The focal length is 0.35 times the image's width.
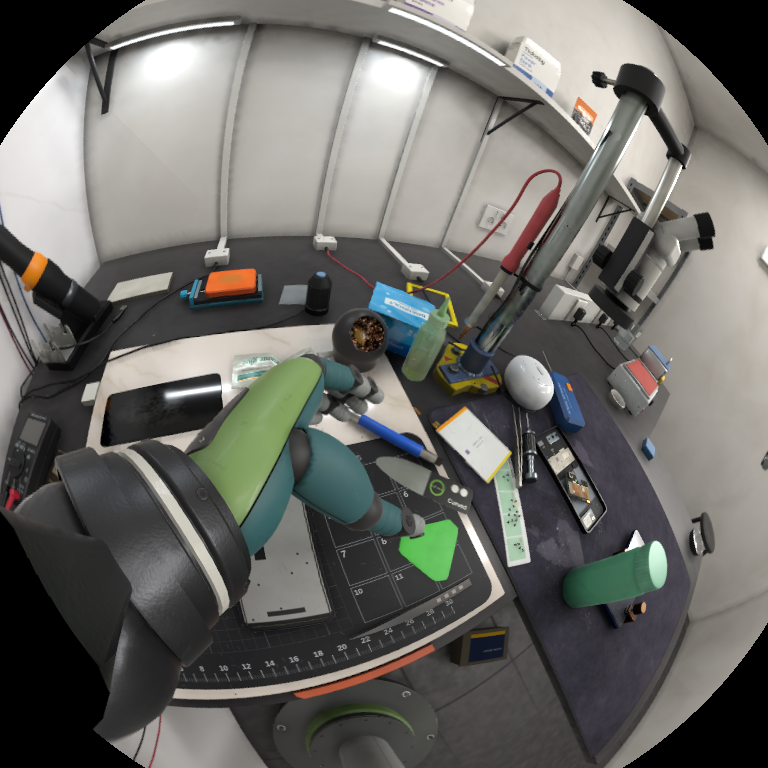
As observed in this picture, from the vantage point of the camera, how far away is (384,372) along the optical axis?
13.67 inches

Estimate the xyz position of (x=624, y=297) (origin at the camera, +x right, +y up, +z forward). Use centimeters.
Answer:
(33.4, 12.0, 26.1)

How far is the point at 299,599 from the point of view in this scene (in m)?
0.156

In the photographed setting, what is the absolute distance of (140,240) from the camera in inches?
15.96

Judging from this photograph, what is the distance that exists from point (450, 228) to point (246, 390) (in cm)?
84.2

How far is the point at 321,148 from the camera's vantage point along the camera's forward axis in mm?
446

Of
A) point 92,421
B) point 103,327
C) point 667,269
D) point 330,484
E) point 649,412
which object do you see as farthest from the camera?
point 667,269

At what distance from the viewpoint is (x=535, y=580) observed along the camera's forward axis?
0.210m

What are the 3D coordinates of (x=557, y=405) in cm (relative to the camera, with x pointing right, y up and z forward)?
(28.4, -3.5, 38.3)

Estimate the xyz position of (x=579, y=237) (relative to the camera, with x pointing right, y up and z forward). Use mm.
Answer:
(944, 707, 944)

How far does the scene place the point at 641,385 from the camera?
462mm

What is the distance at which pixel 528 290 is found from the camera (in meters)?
0.264

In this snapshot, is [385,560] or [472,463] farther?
[472,463]

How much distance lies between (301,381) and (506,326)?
0.905ft

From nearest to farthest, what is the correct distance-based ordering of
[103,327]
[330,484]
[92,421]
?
1. [330,484]
2. [92,421]
3. [103,327]

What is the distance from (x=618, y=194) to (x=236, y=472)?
57.21 inches

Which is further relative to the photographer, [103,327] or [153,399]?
[103,327]

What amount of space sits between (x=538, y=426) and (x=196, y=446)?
1.375ft

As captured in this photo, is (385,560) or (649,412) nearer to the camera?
(385,560)

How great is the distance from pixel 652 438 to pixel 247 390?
2.384 meters

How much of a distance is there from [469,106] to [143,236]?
2.913 feet

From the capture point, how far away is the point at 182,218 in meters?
0.431

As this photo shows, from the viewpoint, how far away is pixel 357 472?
0.345ft
